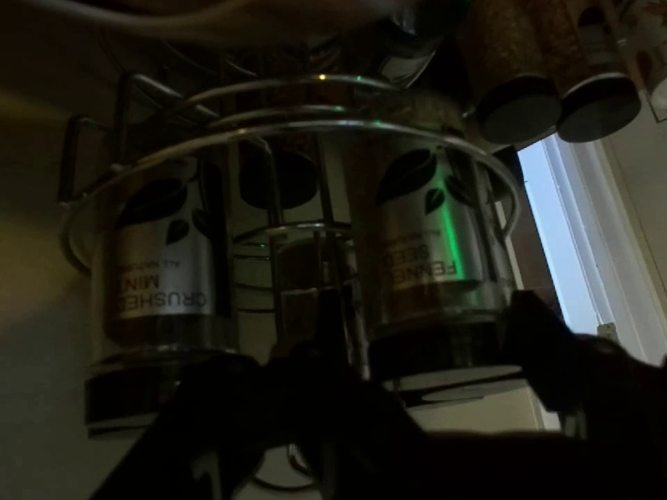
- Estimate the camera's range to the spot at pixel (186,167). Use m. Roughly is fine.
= 0.16
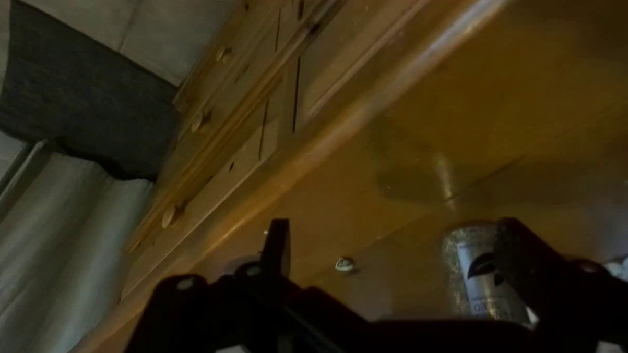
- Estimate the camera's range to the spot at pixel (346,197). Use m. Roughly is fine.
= 0.23
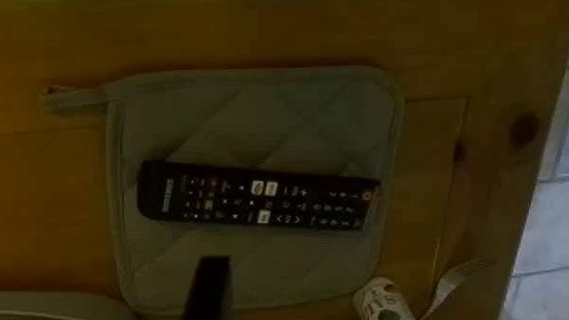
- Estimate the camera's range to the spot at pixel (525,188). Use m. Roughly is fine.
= 0.58
